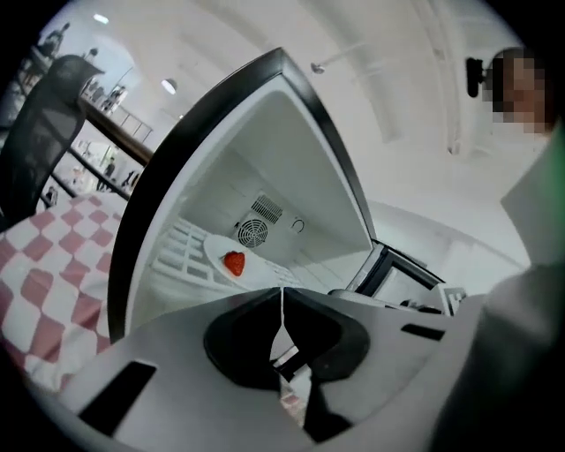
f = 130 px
extra camera distance the spot at <314, 264> compared to the spot at <206, 218>	101 mm.
distance between the spot at <340, 282> and the spot at <206, 218>	353 mm.
camera-nearest of the spot at <329, 237> and the spot at <290, 153>	The spot at <290, 153>.
farther target (the spot at <323, 263>, the spot at <340, 282>)	The spot at <323, 263>.
the spot at <212, 150> camera range	77 mm.
